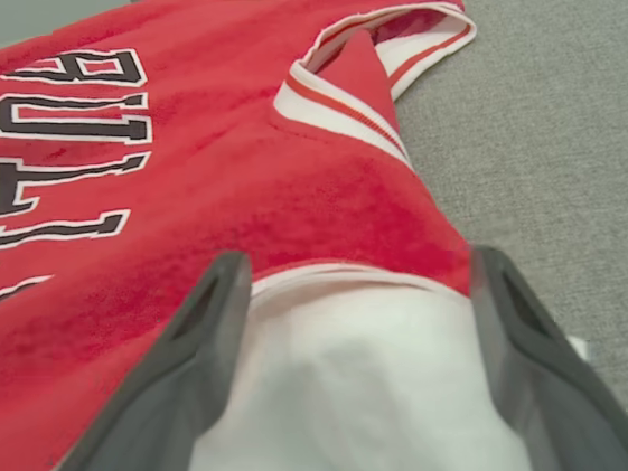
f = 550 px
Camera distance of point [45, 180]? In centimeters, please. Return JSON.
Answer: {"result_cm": 21.8}
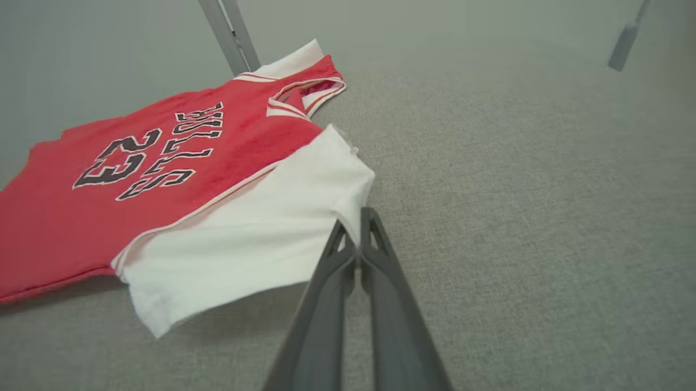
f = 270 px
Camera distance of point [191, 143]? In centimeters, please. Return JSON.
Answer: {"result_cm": 25.9}
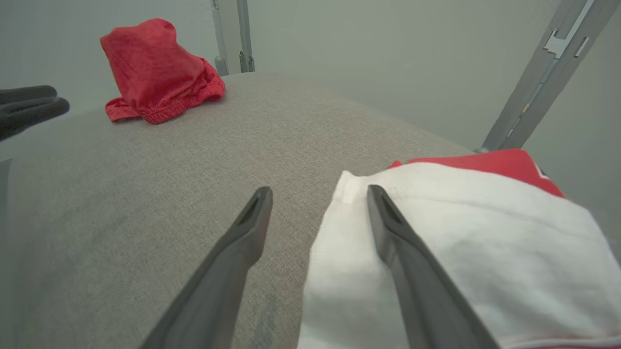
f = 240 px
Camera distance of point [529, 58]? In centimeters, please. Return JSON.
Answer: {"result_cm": 44.7}
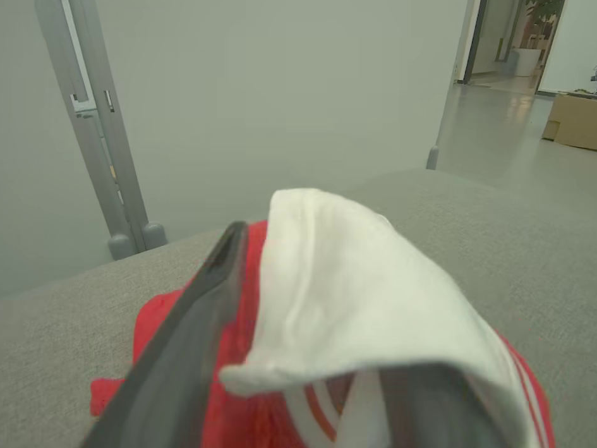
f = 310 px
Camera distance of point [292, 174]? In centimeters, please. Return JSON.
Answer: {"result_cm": 79.1}
